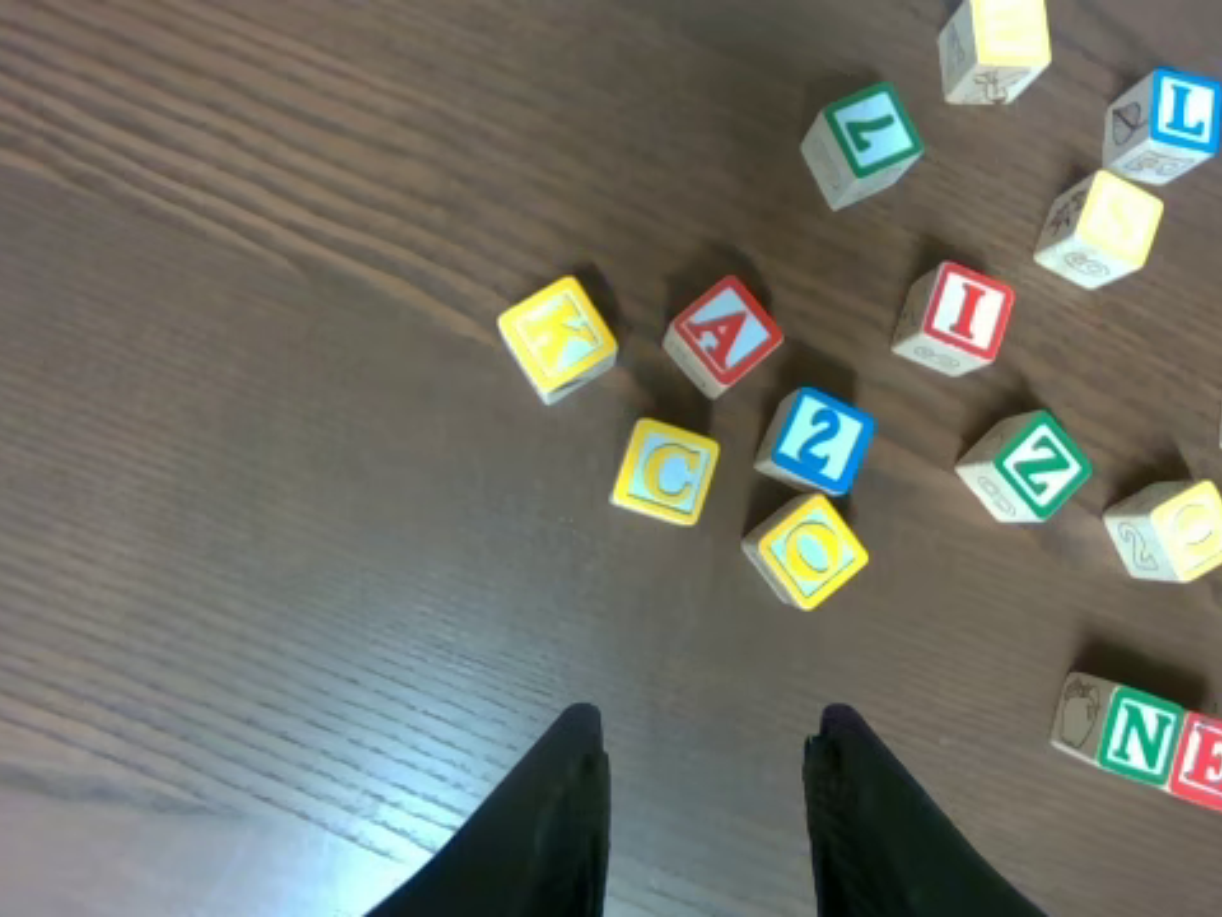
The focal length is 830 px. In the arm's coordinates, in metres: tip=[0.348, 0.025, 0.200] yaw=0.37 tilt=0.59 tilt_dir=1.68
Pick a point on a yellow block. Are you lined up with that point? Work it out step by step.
Yellow block: pixel (1195, 526)
Where the gripper would land: (598, 614)
Error right in the picture ≈ 0.217 m
Error up in the picture ≈ 0.035 m
Picture right, in the arm's axes = (cos(yaw), sin(yaw)) = (cos(0.37), sin(0.37)) = (0.932, 0.362)
Picture up, in the arm's axes = (-sin(yaw), cos(yaw)) = (-0.362, 0.932)
Move = error right × picture right + error up × picture up = 0.217 × (0.932, 0.362) + 0.035 × (-0.362, 0.932) = (0.190, 0.111) m
Goal = tip + move = (0.348, 0.025) + (0.190, 0.111) = (0.538, 0.136) m
Distance to move = √(0.190² + 0.111²) = 0.220 m
Lined up (within 0.02 m)? 0.220 ≥ 0.02, so no
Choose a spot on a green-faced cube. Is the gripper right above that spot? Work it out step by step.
Green-faced cube: pixel (861, 143)
Where the gripper would land: (598, 614)
Error right in the picture ≈ 0.087 m
Error up in the picture ≈ 0.170 m
Picture right, in the arm's axes = (cos(yaw), sin(yaw)) = (cos(0.37), sin(0.37)) = (0.932, 0.362)
Picture up, in the arm's axes = (-sin(yaw), cos(yaw)) = (-0.362, 0.932)
Move = error right × picture right + error up × picture up = 0.087 × (0.932, 0.362) + 0.170 × (-0.362, 0.932) = (0.020, 0.190) m
Goal = tip + move = (0.348, 0.025) + (0.020, 0.190) = (0.368, 0.215) m
Distance to move = √(0.020² + 0.190²) = 0.191 m
Lined up (within 0.02 m)? 0.191 ≥ 0.02, so no
